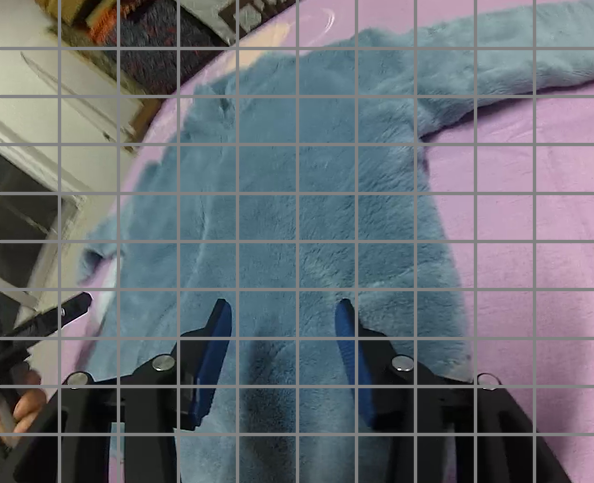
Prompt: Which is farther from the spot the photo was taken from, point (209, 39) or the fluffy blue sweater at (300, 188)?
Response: Comparing how far point (209, 39) and the fluffy blue sweater at (300, 188) are from the camera, the farther is point (209, 39).

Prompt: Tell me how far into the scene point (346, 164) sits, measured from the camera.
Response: Looking through the camera, point (346, 164) is about 16.6 centimeters away.

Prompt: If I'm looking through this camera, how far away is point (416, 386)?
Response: In camera coordinates, point (416, 386) has a depth of 6.7 centimeters.

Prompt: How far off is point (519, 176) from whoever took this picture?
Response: Measured from the camera, point (519, 176) is 11.4 centimeters away.

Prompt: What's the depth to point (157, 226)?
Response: The depth of point (157, 226) is 29.3 centimeters.

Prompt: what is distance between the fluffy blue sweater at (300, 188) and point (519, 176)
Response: In the real scene, the fluffy blue sweater at (300, 188) and point (519, 176) are separated by 12.8 centimeters, point to point.

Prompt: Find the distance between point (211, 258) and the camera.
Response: From where the picture was taken, point (211, 258) is about 20.7 centimeters away.

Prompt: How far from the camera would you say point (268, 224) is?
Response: In camera coordinates, point (268, 224) has a depth of 18.5 centimeters.

